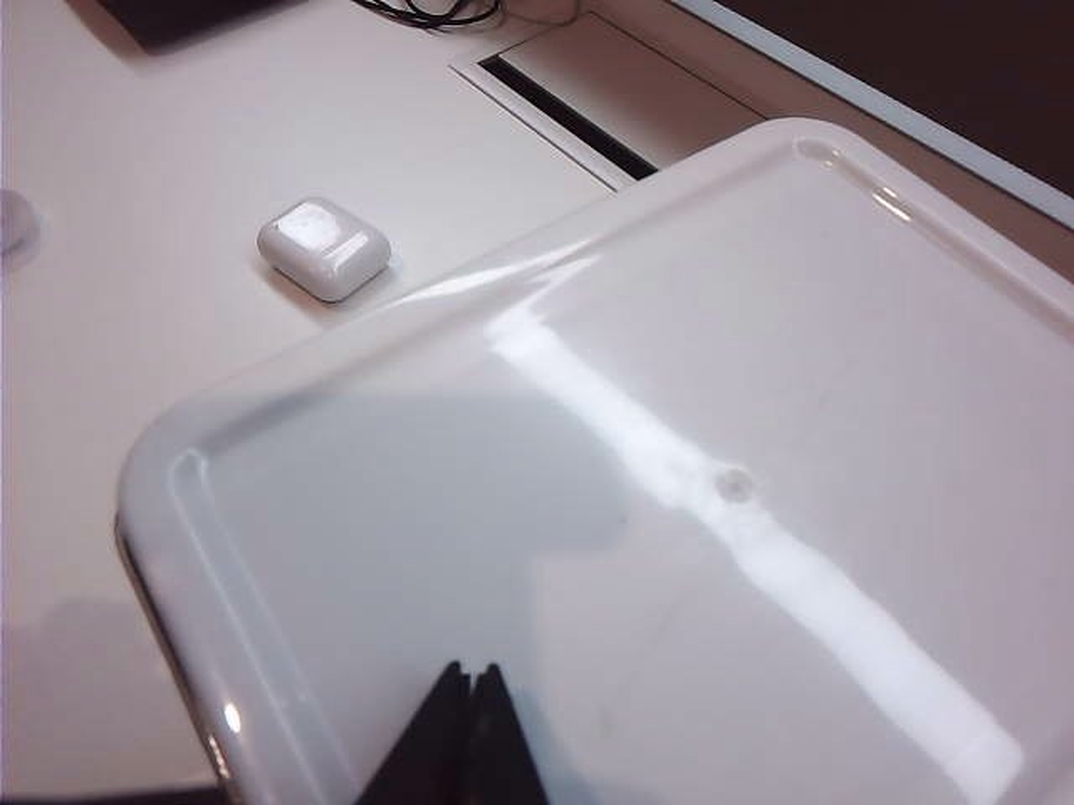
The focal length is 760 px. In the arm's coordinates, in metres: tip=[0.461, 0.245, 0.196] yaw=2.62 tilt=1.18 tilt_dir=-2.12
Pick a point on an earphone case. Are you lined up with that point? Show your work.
Earphone case: at (324, 247)
Where the gripper would land if lowered vertically: below the picture
Gap right in the picture ≈ -0.088 m
Gap up in the picture ≈ 0.233 m
Picture right, in the arm's axes = (cos(yaw), sin(yaw)) = (cos(2.62), sin(2.62)) = (-0.867, 0.498)
Picture up, in the arm's axes = (-sin(yaw), cos(yaw)) = (-0.498, -0.867)
Move = gap right × picture right + gap up × picture up = -0.088 × (-0.867, 0.498) + 0.233 × (-0.498, -0.867) = (-0.040, -0.246) m
New position = tip + move = (0.461, 0.245) + (-0.040, -0.246) = (0.421, -0.001) m
Length of the move = √((-0.040)² + (-0.246)²) = 0.249 m
Lined up (within 0.02 m)? 0.249 ≥ 0.02, so no
